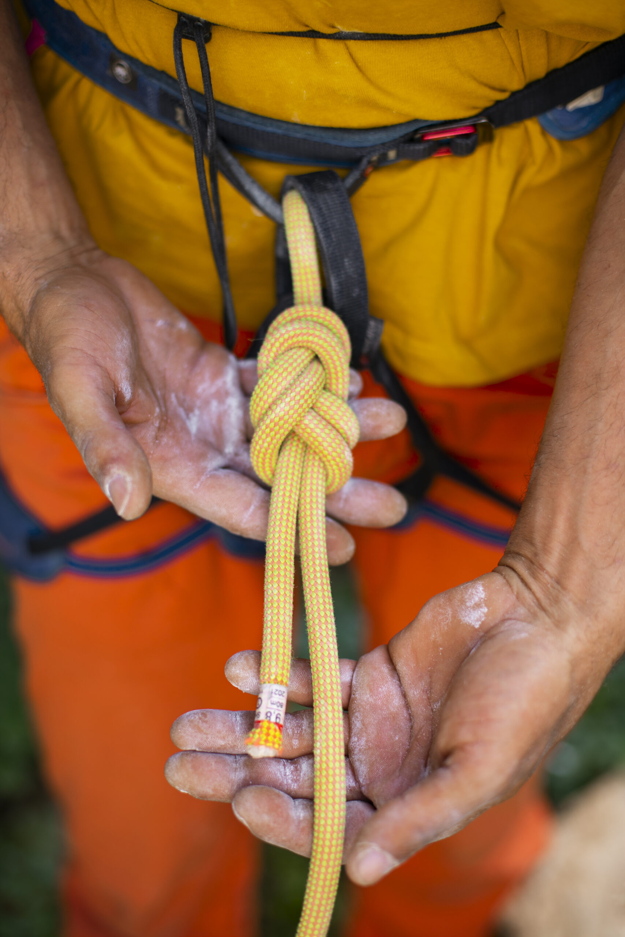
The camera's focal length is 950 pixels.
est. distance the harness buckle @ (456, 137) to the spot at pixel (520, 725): 36 cm.
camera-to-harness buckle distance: 60 cm.
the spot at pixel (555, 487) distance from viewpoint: 58 cm.
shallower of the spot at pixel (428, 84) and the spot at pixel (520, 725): The spot at pixel (520, 725).
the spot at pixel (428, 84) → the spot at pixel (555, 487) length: 26 cm.
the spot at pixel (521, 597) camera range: 56 cm.
